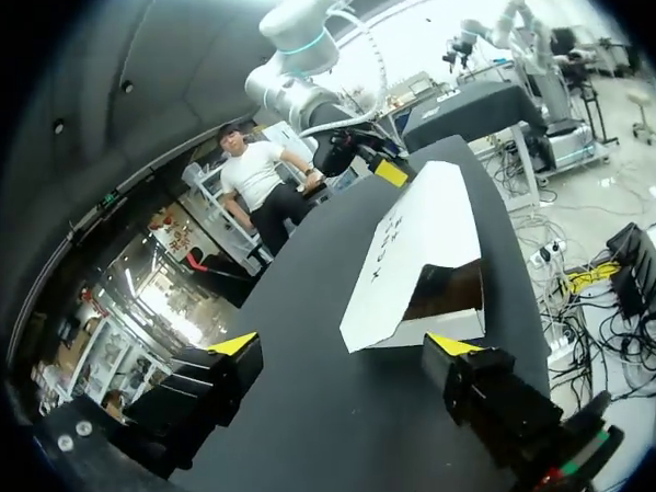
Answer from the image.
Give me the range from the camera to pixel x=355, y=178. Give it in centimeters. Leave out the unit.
383.3
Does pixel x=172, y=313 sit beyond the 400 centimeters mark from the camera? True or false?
False.
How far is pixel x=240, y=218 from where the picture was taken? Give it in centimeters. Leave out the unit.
181.9
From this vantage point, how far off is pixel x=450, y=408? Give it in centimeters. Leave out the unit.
6.7
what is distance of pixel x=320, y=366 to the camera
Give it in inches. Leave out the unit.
10.9
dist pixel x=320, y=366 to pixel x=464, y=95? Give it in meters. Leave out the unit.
1.495
